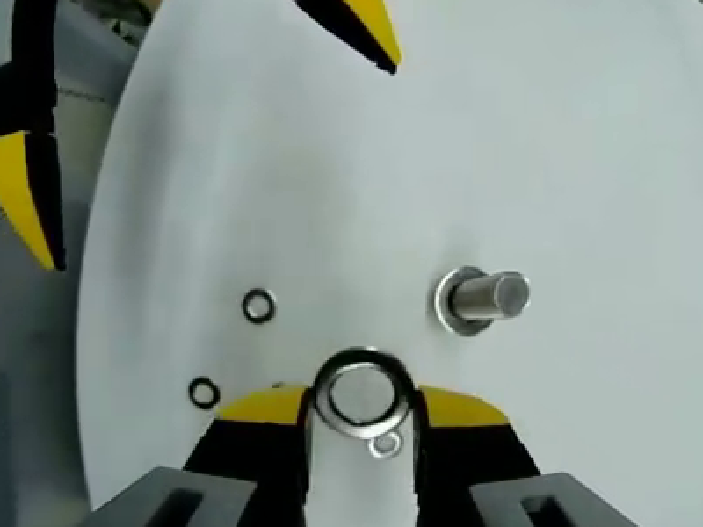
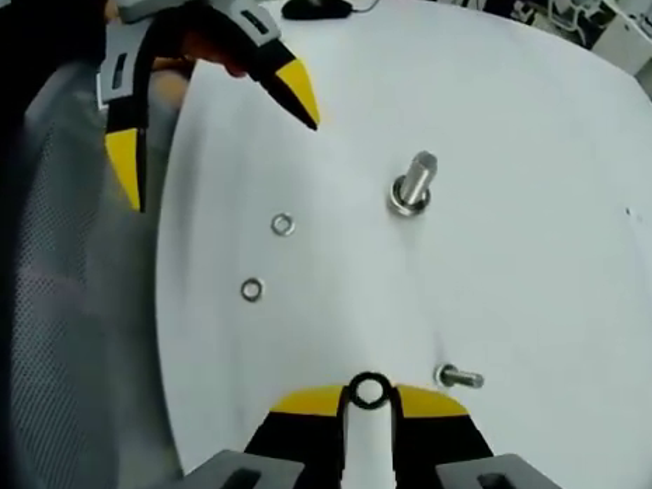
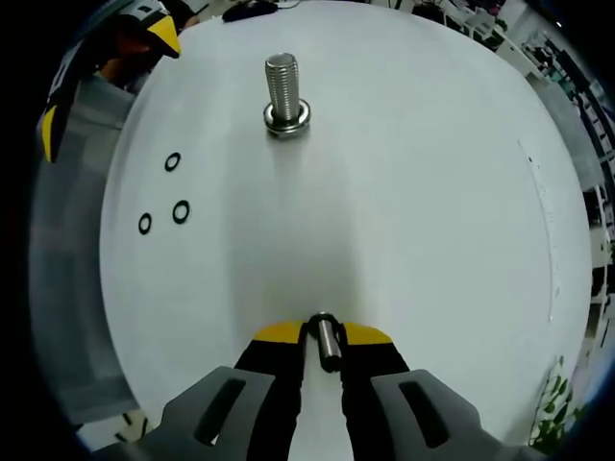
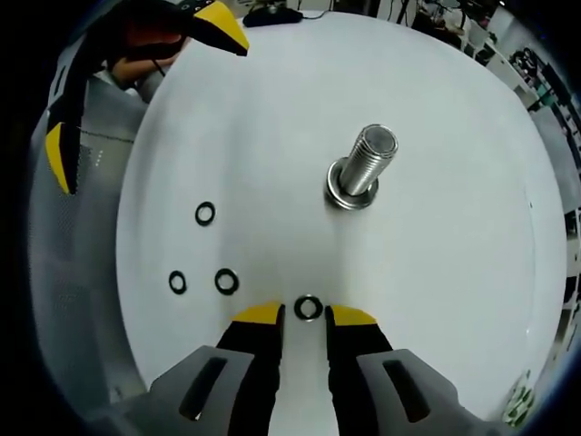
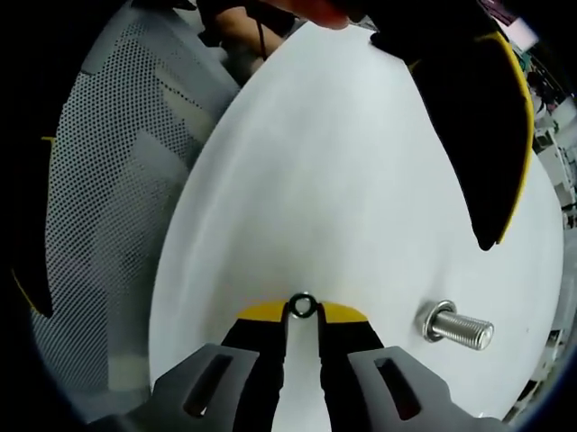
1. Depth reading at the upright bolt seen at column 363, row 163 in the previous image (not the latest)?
8.3 cm.
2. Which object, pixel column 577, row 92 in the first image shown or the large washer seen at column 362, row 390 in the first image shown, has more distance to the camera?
Pixel column 577, row 92 in the first image shown.
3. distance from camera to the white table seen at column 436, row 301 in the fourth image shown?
11.9 cm.
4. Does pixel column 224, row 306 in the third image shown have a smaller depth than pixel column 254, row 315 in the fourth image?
No.
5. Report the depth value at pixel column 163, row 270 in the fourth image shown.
12.8 cm.
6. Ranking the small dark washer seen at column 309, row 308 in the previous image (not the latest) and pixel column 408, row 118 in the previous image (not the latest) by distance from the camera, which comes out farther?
Pixel column 408, row 118 in the previous image (not the latest).
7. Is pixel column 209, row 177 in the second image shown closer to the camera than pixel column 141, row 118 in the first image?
No.
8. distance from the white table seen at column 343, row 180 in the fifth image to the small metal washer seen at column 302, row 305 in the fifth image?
9.5 cm.
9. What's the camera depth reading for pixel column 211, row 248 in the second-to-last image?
13.1 cm.
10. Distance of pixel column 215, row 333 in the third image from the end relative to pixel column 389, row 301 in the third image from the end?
12.5 cm.
